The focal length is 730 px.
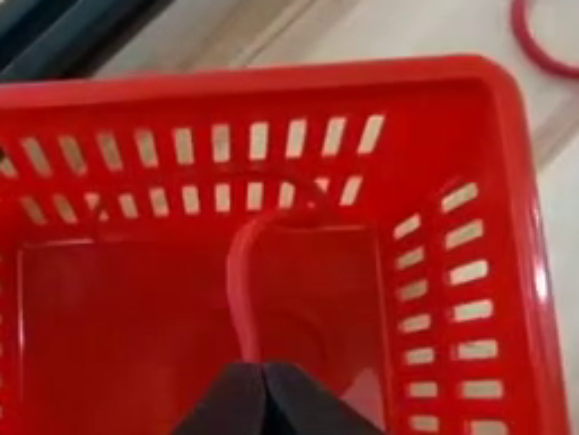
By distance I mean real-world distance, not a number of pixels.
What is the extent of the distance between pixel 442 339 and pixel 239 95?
0.062 meters

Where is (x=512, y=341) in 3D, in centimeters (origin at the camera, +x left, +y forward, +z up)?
(-3.6, 12.2, -2.0)

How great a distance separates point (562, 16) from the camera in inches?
7.72

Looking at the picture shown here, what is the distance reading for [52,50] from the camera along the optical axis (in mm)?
167

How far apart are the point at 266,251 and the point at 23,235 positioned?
5.6 cm

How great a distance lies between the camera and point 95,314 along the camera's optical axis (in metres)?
0.165

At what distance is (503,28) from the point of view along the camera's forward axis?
0.194 meters

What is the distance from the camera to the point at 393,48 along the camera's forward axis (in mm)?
191

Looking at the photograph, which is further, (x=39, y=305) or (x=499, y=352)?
(x=39, y=305)

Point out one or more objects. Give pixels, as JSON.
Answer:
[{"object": "thin red rubber band", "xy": [246, 298]}]

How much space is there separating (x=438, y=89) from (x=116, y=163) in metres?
0.061

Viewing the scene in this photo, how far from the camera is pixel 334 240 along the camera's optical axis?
174 millimetres

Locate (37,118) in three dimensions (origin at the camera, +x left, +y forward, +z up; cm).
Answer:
(4.3, 12.2, 1.7)

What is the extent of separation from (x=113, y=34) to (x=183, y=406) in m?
0.092

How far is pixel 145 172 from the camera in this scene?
0.143m

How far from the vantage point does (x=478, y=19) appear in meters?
0.194

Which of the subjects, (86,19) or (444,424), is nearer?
(444,424)

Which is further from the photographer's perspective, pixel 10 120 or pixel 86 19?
pixel 86 19
